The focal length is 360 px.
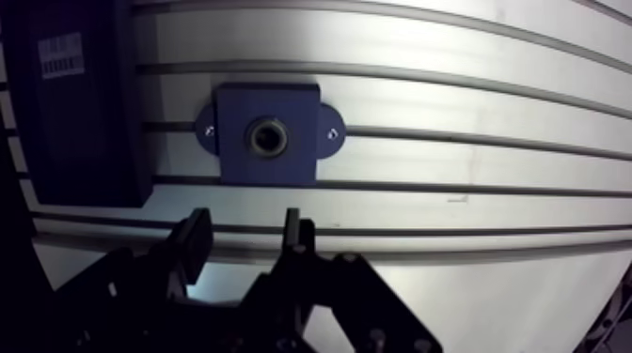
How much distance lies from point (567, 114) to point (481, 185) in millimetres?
116

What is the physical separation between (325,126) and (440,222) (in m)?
0.152

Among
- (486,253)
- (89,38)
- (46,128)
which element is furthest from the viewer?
(486,253)

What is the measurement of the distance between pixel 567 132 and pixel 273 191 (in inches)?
11.51

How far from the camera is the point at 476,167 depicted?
12.00 inches

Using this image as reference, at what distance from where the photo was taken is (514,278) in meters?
0.360

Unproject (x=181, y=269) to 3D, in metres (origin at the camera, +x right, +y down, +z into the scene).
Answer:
(-0.050, 0.032, 0.129)

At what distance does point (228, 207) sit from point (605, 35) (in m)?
0.403

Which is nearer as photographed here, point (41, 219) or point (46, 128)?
point (46, 128)

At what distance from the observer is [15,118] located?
9.23 inches

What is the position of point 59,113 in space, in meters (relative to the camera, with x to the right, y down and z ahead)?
(-0.227, -0.066, 0.261)

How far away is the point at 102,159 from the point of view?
0.928 feet

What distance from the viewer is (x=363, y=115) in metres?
0.281

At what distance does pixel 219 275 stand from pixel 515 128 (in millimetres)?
316

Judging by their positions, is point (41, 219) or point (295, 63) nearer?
point (295, 63)

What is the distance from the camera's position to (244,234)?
33.4 centimetres

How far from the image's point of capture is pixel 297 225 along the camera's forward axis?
156mm

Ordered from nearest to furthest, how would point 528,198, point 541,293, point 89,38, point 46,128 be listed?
point 89,38, point 46,128, point 528,198, point 541,293

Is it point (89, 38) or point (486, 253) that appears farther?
point (486, 253)

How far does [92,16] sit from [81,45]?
0.088 ft

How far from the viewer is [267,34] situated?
9.78 inches

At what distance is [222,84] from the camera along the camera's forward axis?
0.263m

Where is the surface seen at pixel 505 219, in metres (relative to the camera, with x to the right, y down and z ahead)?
(0.199, 0.034, 0.333)
